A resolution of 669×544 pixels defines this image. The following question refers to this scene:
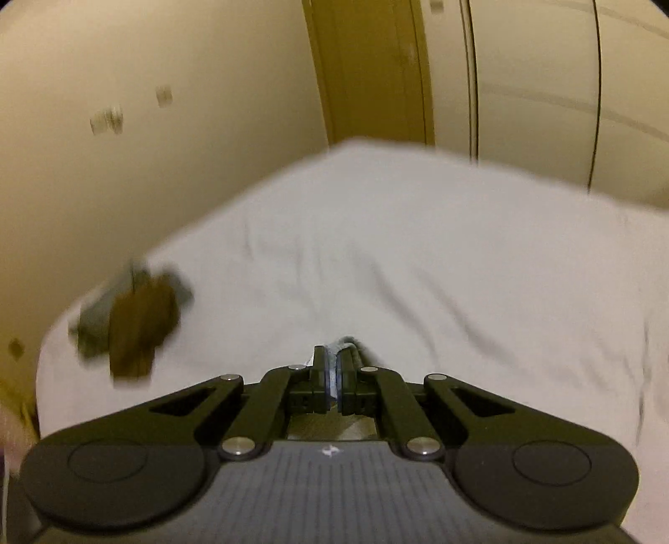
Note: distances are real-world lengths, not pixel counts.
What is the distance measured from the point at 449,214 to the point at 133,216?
5.422 feet

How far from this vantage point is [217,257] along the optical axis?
2.364 feet

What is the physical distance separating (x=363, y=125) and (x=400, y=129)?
1.118ft

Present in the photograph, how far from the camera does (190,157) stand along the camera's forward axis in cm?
166.3

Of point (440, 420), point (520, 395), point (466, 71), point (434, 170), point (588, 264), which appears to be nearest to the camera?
point (440, 420)

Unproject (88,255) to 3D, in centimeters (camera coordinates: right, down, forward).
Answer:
(-135.6, -14.0, 131.9)

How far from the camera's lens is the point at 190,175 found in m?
1.711

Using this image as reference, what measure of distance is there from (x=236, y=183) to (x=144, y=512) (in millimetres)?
2192

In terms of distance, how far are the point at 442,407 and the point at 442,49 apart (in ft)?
7.102

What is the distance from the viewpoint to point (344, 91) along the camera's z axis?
7.049 feet

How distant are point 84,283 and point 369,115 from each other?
91.27 inches

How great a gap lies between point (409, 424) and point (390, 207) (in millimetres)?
729

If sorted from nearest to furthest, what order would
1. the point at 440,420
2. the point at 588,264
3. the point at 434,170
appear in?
the point at 440,420 < the point at 588,264 < the point at 434,170

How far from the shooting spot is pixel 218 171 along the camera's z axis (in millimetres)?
1858

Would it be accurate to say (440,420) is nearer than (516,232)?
Yes

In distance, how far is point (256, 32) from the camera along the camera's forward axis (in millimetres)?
1617

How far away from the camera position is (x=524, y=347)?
0.403 meters

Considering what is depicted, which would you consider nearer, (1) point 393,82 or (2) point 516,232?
(2) point 516,232

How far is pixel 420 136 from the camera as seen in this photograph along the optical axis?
200.3 centimetres

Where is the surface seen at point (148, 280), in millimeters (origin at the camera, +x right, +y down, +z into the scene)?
(-393, 2, 580)

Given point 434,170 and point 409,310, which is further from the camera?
point 434,170

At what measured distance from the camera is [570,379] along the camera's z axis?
335mm

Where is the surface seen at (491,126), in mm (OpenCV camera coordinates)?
(1027, -980, 1577)
